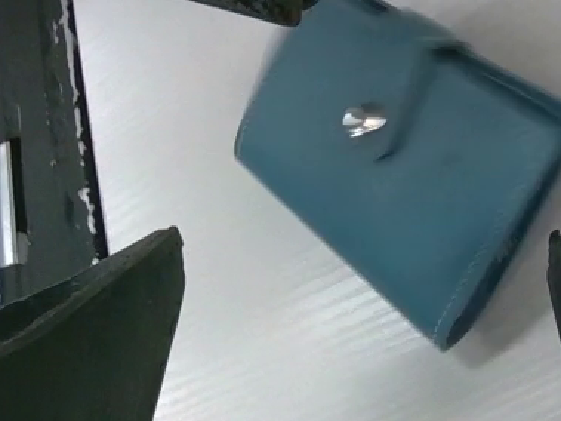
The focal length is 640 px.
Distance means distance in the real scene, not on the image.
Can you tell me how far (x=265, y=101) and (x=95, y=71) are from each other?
0.489ft

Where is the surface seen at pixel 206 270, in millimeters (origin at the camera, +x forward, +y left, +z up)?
(256, 28, -23)

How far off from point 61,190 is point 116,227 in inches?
1.70

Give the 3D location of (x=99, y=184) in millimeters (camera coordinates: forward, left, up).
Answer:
(302, 80, 12)

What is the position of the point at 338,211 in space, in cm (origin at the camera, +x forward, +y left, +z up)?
(19.5, -1.8, 0.0)

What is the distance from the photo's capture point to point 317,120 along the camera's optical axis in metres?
0.198

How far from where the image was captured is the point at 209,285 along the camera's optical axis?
0.253m

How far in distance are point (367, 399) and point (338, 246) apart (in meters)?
0.051

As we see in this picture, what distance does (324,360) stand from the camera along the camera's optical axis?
218mm

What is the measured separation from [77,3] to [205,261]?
0.587 feet

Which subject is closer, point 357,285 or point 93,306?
point 93,306

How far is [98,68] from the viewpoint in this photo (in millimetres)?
327

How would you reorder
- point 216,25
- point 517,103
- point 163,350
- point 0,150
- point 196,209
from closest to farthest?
point 163,350
point 517,103
point 196,209
point 216,25
point 0,150

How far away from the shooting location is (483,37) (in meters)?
0.215

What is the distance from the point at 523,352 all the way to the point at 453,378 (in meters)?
0.023

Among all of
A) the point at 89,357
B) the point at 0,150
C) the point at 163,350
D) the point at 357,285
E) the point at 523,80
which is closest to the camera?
the point at 89,357

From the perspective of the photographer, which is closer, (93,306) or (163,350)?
(93,306)

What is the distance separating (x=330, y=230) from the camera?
0.650 feet

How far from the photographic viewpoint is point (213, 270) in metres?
0.253

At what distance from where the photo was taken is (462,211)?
0.561 ft

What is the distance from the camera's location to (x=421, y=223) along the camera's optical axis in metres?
0.178

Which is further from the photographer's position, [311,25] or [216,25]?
[216,25]
